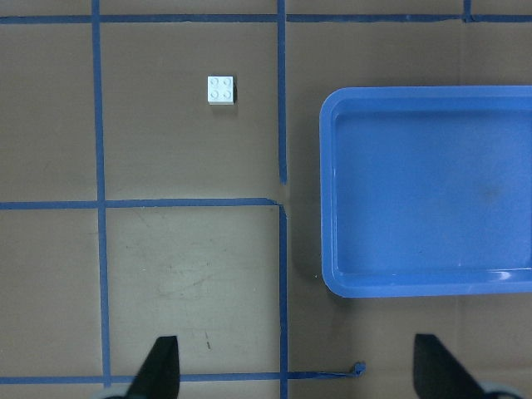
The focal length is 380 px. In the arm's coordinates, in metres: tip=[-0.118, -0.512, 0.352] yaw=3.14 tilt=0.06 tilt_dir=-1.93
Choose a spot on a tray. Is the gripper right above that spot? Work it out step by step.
Tray: pixel (427, 165)
Going straight down, the gripper lands at: (272, 230)
Gap right in the picture ≈ 0.211 m
Gap up in the picture ≈ 0.085 m
Picture right, in the arm's axes = (cos(yaw), sin(yaw)) = (cos(3.14), sin(3.14)) = (-1.000, 0.002)
Picture up, in the arm's axes = (-sin(yaw), cos(yaw)) = (-0.002, -1.000)
Move = gap right * picture right + gap up * picture up = 0.211 * (-1.000, 0.002) + 0.085 * (-0.002, -1.000) = (-0.211, -0.085) m
Target = tip + move = (-0.118, -0.512) + (-0.211, -0.085) = (-0.329, -0.597) m
Distance to move = sqrt((-0.211)^2 + (-0.085)^2) = 0.227 m
Lined up (within 0.02 m)? 0.227 >= 0.02, so no
